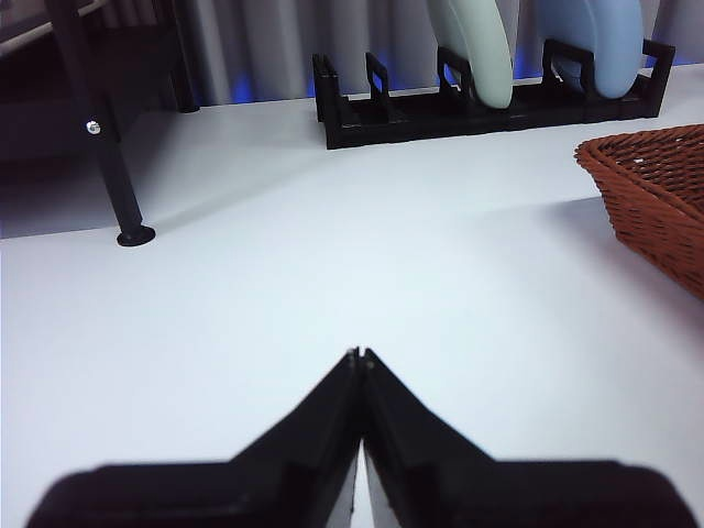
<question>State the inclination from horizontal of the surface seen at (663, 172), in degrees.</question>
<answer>66</answer>
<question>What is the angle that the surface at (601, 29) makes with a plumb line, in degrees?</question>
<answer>19</answer>
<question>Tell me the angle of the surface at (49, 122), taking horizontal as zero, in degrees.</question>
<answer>87</answer>
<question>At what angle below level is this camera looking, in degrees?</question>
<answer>34</answer>
